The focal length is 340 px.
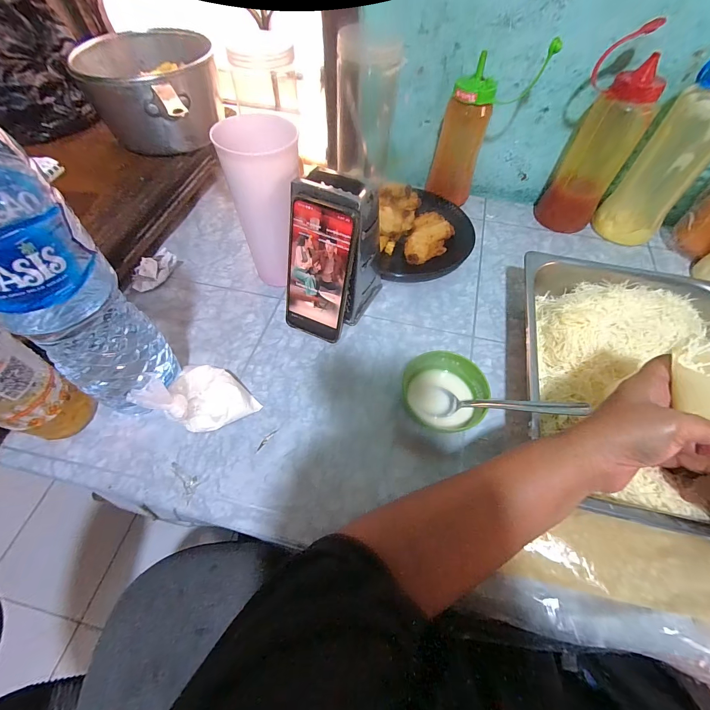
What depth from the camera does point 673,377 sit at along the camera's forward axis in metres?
0.265

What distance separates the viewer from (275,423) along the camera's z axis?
379 millimetres

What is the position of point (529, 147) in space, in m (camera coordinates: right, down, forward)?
(0.287, -0.342, 0.552)

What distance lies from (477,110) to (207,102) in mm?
395

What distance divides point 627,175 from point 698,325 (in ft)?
0.836

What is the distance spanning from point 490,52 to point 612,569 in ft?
2.095

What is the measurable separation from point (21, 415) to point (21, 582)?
3.472ft

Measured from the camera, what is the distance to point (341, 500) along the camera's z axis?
0.339 metres

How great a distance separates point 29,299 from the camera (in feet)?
0.738

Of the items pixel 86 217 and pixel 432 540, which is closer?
pixel 432 540

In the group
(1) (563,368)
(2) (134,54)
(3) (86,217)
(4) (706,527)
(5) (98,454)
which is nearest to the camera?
(4) (706,527)

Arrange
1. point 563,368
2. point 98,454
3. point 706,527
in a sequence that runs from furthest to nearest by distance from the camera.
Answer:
point 563,368 → point 98,454 → point 706,527

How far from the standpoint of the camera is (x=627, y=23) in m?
0.416

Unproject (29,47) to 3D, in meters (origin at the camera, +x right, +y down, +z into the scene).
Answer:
(-0.481, -0.455, 0.495)

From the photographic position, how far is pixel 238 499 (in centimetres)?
33.6

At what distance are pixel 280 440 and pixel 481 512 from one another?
0.695ft

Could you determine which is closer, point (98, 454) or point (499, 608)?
point (499, 608)

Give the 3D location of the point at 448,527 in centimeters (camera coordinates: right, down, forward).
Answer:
(7.1, 13.1, 25.5)

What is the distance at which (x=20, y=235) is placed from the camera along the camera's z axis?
0.657 ft

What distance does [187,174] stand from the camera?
534 millimetres

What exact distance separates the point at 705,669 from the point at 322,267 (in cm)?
49.1

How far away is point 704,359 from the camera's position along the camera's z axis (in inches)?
10.35

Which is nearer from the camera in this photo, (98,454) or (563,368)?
(98,454)
